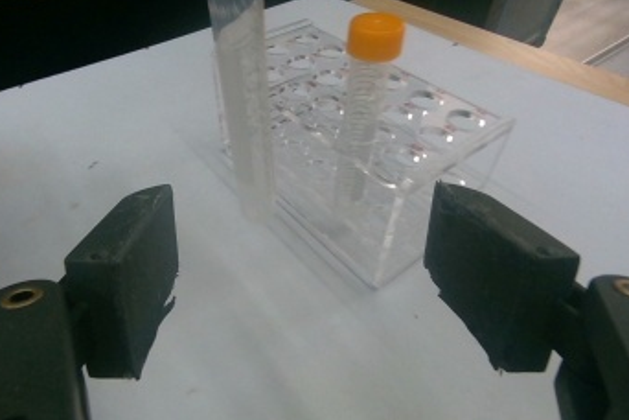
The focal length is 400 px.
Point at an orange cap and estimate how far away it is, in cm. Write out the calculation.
Location: (376, 35)
Opposite edges: (348, 37), (403, 37)
Apparent span = 403 - 348 = 55 px
Physical span ≈ 2.0 cm
Depth = focal length × physical span / apparent span = 400 × 2.0 / 55 = 14.5 cm
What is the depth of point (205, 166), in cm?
28.2
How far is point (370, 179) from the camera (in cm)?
17.2
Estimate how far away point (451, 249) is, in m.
0.092
